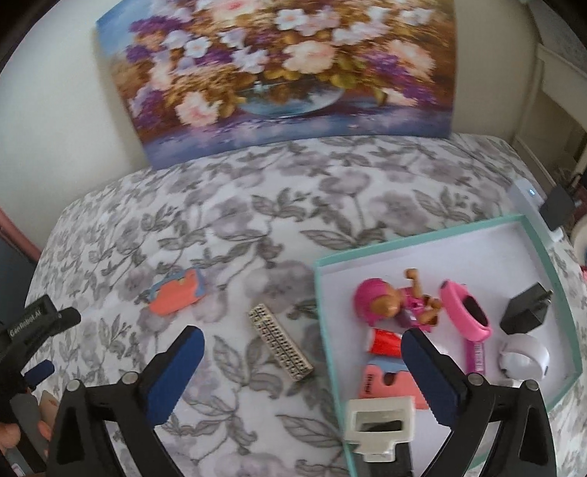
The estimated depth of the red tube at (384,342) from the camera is 16.2 centimeters.
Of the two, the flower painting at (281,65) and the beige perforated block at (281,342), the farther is the flower painting.
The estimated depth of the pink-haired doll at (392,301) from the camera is 16.8 centimeters.
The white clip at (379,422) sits 12.6 centimeters from the camera.
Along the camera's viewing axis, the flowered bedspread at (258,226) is 28.7 centimeters out.
